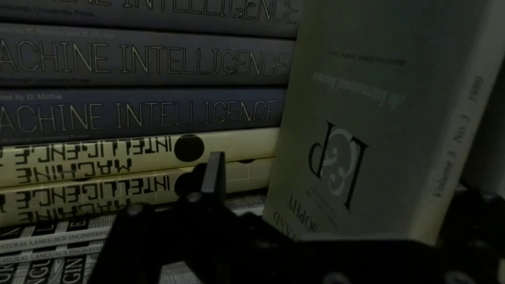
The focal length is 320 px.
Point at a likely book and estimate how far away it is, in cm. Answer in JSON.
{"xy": [3, 117], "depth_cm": 20.4}
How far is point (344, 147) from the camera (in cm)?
19.5
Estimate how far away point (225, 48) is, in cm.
24.0
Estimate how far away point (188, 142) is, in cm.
25.2
